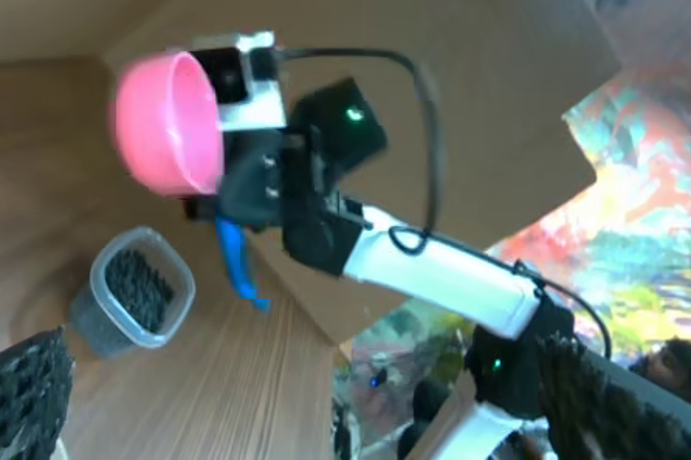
[request] i need the depth for the pink scoop seen at (168, 124)
(A) 0.096 metres
(B) 0.239 metres
(C) 0.152 metres
[reply] B
[request] Test item: indicate whether the pink scoop seen at (168, 124) is located left or right of the gripper.
(A) left
(B) right
[reply] A
